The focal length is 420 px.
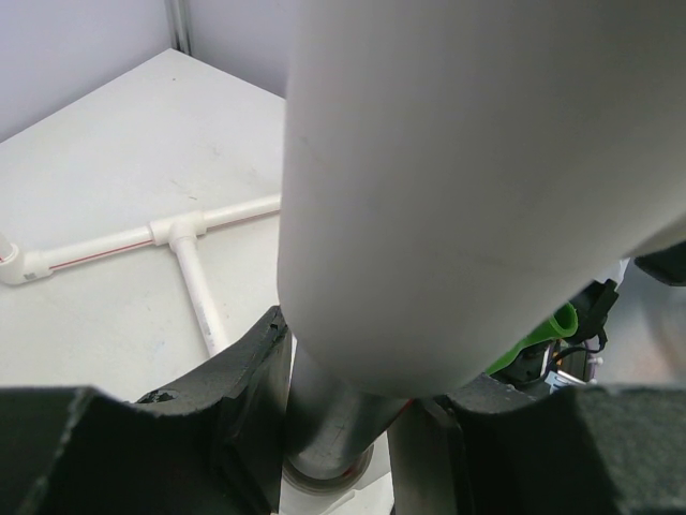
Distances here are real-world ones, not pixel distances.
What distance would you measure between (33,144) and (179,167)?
7.60 inches

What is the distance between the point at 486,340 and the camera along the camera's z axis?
2.55 inches

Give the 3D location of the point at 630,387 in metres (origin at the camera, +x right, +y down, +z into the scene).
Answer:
(0.024, 0.010, 0.034)

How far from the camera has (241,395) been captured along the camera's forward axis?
72mm

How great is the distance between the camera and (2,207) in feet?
1.651

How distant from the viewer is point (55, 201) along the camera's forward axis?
1.704 ft

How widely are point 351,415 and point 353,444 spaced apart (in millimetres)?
18

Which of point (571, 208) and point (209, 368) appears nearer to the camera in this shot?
point (571, 208)

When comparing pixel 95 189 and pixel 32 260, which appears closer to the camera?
pixel 32 260

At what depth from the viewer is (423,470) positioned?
0.252 ft

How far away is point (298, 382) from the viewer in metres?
0.101

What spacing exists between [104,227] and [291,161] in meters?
0.531

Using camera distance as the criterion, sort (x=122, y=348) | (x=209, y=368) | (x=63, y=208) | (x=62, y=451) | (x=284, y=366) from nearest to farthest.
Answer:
(x=62, y=451) → (x=209, y=368) → (x=284, y=366) → (x=122, y=348) → (x=63, y=208)

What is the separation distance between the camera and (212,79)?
0.688 meters

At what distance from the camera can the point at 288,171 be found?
68 millimetres

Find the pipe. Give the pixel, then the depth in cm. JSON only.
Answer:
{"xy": [333, 412], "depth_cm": 9.5}

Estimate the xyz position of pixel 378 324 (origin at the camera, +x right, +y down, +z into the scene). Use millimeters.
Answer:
(5, 9, 65)

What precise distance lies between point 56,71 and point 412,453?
0.727 meters
